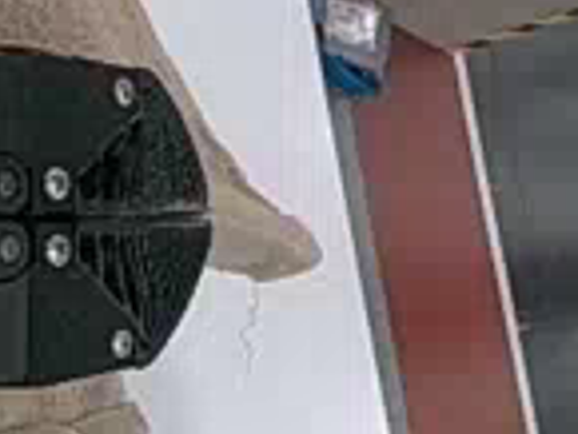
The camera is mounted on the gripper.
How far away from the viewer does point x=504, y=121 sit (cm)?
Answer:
341.4cm
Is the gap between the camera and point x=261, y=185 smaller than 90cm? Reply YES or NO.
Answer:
YES
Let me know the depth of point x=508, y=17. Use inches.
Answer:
105.5in
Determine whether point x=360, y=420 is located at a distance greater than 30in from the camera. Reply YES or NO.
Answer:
NO
